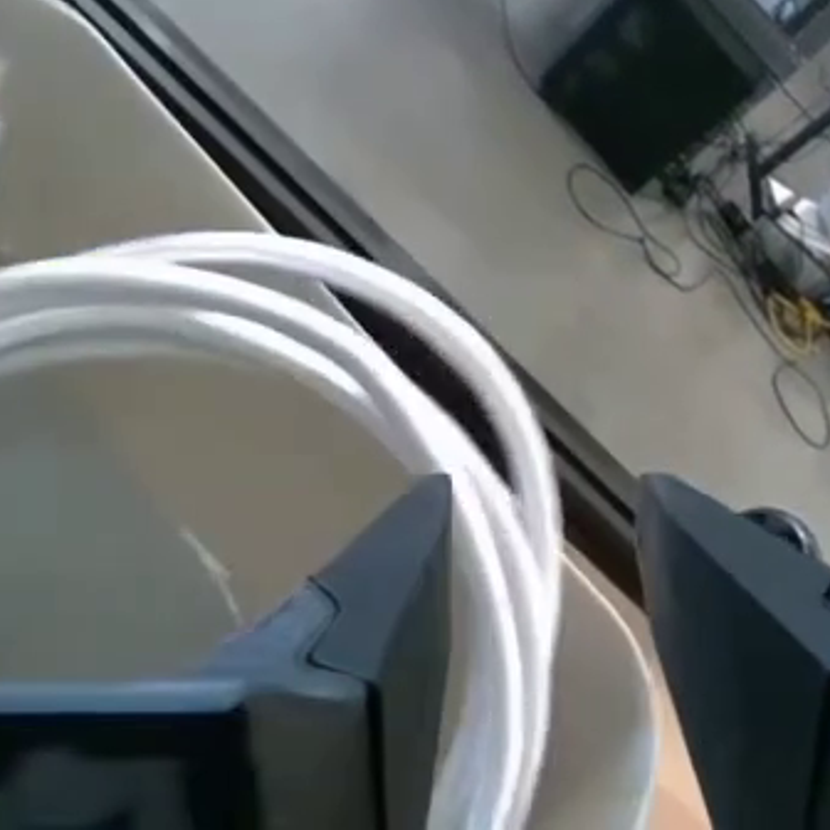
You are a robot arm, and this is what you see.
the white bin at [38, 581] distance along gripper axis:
4.8 centimeters.
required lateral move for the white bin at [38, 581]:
Left.
